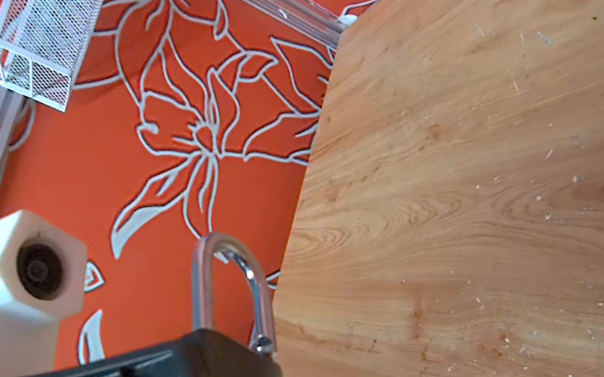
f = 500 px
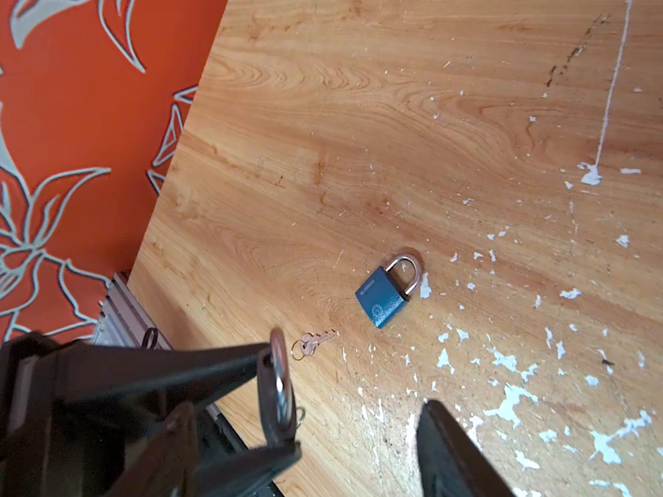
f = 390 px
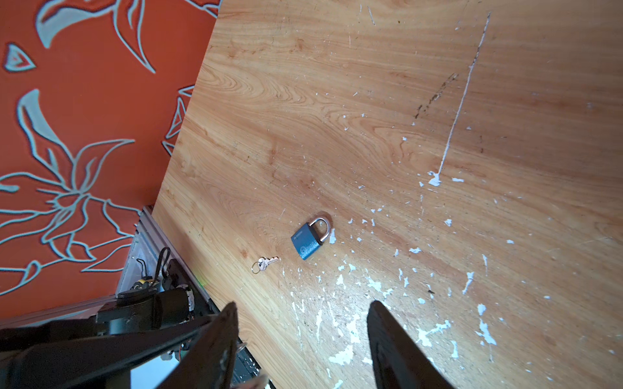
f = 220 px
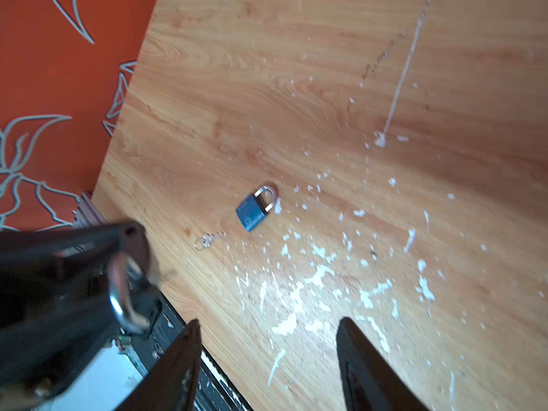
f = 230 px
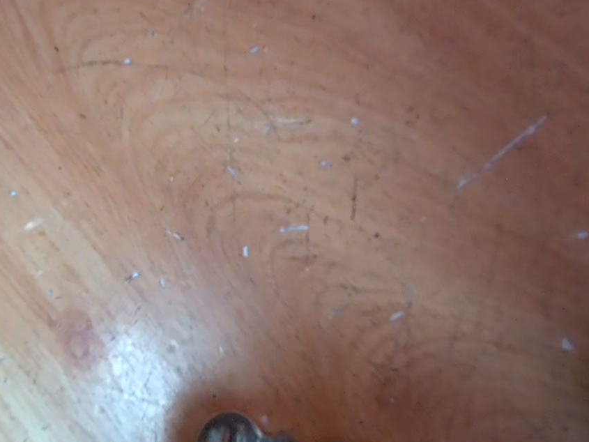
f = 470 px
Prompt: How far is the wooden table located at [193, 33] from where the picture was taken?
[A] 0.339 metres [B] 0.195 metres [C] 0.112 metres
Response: C

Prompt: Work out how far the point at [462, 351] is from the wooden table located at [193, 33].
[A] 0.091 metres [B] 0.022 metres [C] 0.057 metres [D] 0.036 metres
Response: A

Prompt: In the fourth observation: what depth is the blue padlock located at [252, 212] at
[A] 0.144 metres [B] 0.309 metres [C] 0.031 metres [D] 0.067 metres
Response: B

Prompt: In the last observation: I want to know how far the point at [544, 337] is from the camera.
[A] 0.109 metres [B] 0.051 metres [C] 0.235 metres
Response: A

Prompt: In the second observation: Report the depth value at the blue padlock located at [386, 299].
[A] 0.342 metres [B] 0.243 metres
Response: A

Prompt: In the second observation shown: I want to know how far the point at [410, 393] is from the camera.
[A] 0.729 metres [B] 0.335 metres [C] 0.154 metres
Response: B

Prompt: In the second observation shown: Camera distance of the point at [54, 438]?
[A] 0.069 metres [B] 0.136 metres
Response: B

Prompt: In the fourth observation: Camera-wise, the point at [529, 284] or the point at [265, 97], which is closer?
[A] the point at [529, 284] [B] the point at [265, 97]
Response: A

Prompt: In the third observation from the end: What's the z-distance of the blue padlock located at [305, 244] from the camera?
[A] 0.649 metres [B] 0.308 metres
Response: B

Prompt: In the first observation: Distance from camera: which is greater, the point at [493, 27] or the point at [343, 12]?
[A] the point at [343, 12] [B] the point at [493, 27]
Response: A

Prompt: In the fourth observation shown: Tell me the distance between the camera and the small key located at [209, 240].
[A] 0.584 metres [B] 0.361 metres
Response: B

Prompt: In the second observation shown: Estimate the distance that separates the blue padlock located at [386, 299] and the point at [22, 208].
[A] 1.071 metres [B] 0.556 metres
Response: B

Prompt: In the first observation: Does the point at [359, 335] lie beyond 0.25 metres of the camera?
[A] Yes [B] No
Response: A

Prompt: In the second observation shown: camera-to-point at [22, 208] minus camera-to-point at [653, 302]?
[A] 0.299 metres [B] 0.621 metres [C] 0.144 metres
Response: A

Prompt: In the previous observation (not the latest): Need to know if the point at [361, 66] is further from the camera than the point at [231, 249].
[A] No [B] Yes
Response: A

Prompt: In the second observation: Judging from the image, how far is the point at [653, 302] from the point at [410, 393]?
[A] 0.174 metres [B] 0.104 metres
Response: A

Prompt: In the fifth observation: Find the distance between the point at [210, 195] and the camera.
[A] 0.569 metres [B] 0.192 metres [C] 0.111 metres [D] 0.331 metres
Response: C

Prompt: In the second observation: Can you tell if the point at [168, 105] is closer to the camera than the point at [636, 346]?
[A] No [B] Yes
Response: A

